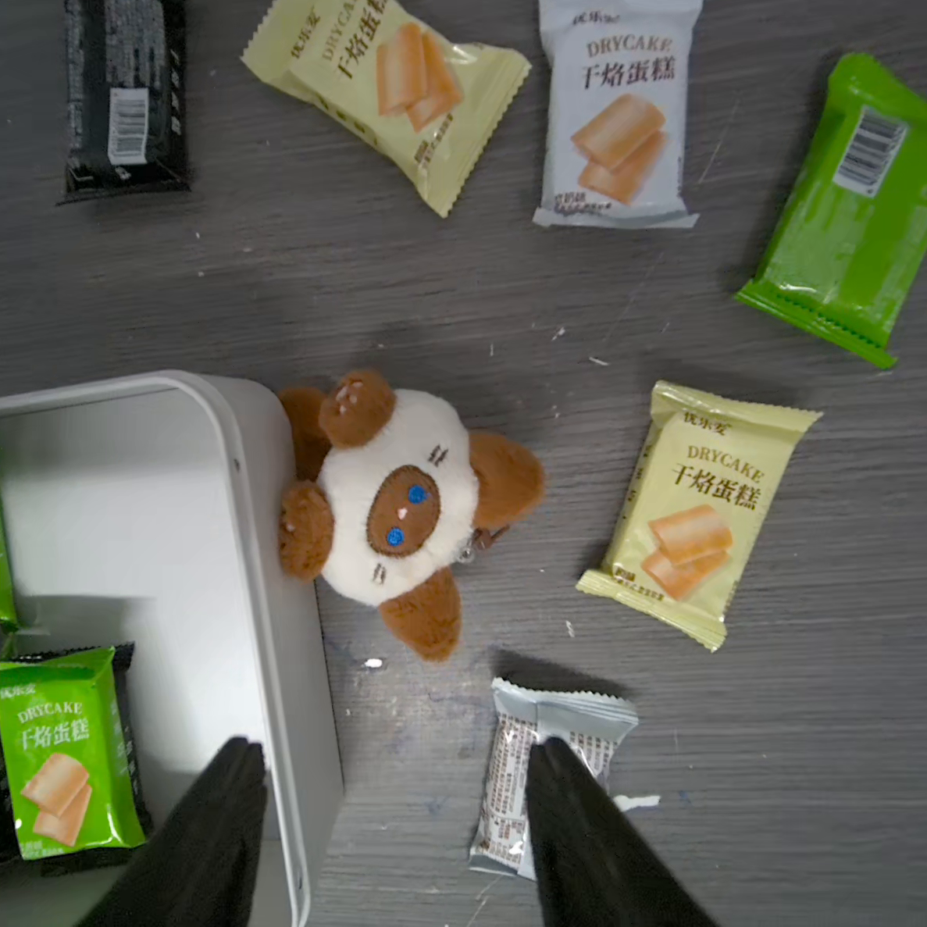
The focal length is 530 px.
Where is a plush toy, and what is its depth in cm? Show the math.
Pixel: (408, 486)
Edges: (330, 584), (440, 399)
Apparent size = sqrt((440 - 330)^2 + (584 - 399)^2) = 215 px
Real size ≈ 7.1 cm
Depth = focal length * real size / apparent size = 530 * 7.1 / 215 = 17.5 cm
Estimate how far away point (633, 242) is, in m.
0.19
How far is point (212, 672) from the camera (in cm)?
22.5
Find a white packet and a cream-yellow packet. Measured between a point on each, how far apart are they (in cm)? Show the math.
White packet: at (616, 40), depth ≈ 17.6 cm
Cream-yellow packet: at (715, 453), depth ≈ 18.5 cm
Offset across the image ≈ 13.5 cm
Depth offset = 18.5 - 17.6 = 0.9 cm
Total distance = sqrt(offset across the image^2 + depth offset^2) = sqrt(13.5^2 + 0.9^2) = 13.5 cm
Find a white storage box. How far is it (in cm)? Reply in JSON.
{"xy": [143, 466], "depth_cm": 22.1}
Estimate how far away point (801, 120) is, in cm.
18.4
